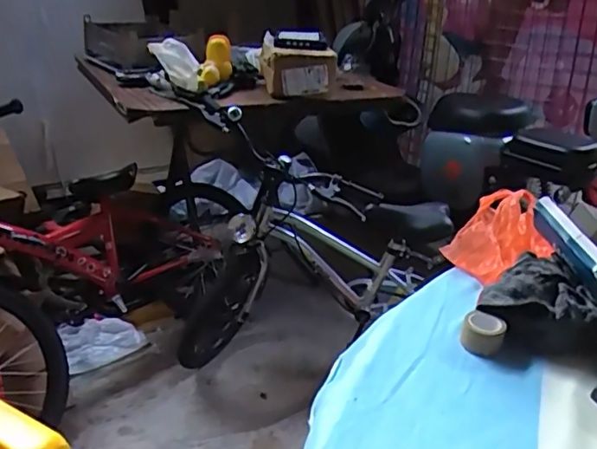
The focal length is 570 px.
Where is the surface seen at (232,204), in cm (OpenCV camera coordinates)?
(-29.8, -9.2, 256.5)

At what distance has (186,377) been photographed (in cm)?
176.4

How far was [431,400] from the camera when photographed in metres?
0.469

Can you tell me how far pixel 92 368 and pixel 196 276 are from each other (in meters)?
0.471

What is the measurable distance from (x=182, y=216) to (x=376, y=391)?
86.72 inches

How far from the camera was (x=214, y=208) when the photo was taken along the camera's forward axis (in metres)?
2.722

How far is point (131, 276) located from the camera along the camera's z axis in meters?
1.806

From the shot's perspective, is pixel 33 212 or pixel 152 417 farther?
pixel 33 212

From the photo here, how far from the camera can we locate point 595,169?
1784 millimetres

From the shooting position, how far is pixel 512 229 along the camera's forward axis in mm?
680

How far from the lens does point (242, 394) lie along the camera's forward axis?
1708 mm

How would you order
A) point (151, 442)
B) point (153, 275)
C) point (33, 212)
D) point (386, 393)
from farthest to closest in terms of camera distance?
1. point (33, 212)
2. point (153, 275)
3. point (151, 442)
4. point (386, 393)

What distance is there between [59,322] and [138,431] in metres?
0.535

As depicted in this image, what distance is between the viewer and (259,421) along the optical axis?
5.207ft

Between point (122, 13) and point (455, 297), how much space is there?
1.993 meters

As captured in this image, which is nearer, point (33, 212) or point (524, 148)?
point (524, 148)

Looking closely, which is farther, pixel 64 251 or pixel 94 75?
pixel 94 75

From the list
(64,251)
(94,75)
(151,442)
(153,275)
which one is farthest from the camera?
(94,75)

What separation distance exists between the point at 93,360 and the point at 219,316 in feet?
1.493

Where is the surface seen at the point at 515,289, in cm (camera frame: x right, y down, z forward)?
(21.0, 6.3, 55.3)

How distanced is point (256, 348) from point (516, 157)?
1.135 metres

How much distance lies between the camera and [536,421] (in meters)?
0.447

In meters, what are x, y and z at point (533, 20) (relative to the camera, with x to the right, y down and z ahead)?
(1.057, -0.917, 2.565)
